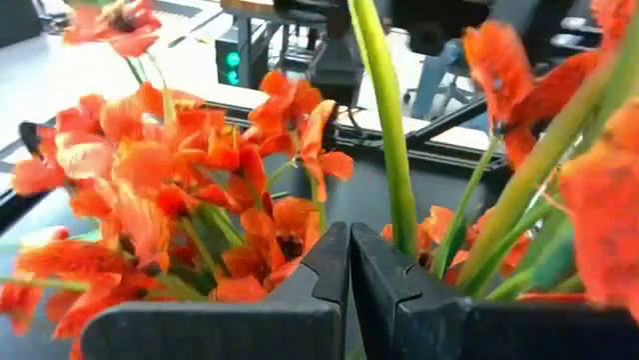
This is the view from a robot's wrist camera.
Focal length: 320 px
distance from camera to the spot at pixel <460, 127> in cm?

I'd say 69 centimetres.

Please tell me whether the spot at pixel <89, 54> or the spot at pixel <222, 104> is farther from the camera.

The spot at pixel <89, 54> is the more distant one.

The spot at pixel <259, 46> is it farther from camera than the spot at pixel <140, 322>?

yes

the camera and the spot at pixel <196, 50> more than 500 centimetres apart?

no

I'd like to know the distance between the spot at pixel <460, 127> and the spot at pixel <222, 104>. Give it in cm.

50 centimetres or so.

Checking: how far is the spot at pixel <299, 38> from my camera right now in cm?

It's roughly 281 centimetres from the lens.

